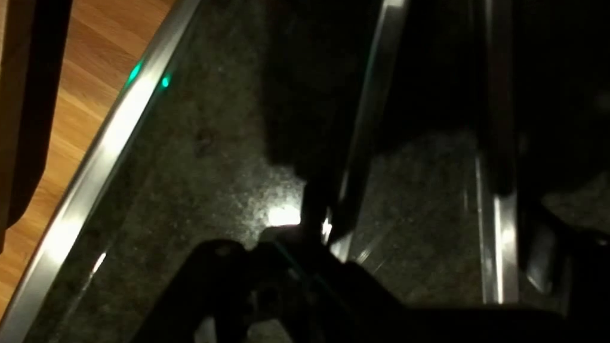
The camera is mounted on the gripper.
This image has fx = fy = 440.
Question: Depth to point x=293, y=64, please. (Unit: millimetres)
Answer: about 148 mm

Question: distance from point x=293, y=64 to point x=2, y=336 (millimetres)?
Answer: about 258 mm

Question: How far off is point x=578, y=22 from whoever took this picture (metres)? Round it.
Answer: about 0.13 m

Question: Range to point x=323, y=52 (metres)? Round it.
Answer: about 0.15 m

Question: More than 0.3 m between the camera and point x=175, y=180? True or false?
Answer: false

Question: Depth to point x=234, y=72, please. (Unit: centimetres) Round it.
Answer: about 15 cm

